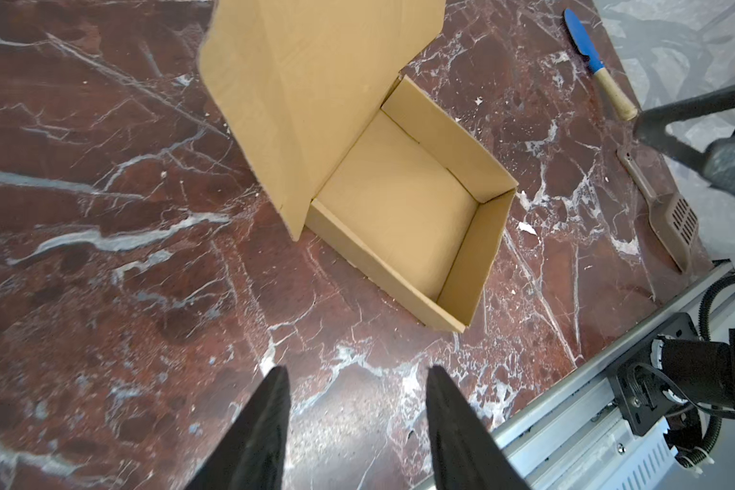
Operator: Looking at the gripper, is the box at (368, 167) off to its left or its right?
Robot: right
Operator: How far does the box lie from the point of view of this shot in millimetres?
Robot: 318
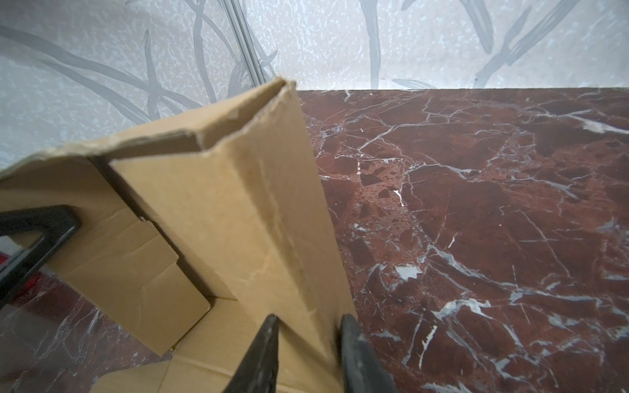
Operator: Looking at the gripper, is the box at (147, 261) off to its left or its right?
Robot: left
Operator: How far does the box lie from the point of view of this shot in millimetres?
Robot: 166
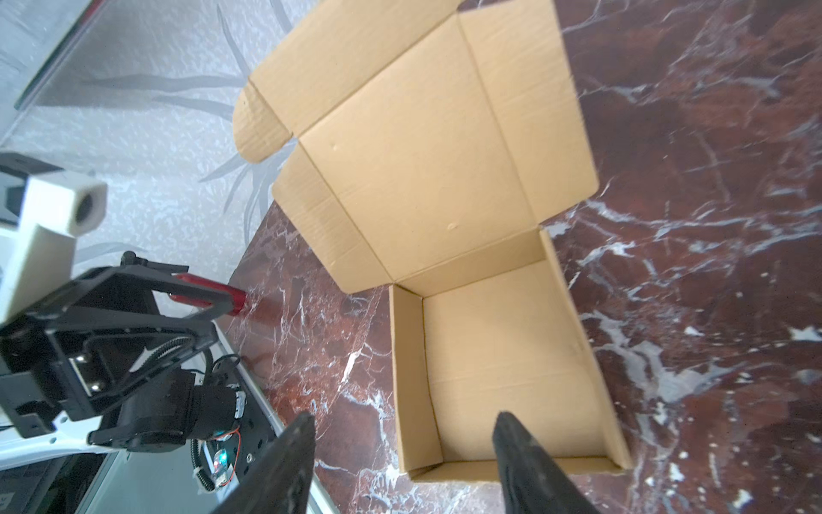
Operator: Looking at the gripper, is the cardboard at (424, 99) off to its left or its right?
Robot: right
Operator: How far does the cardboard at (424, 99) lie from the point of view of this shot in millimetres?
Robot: 197
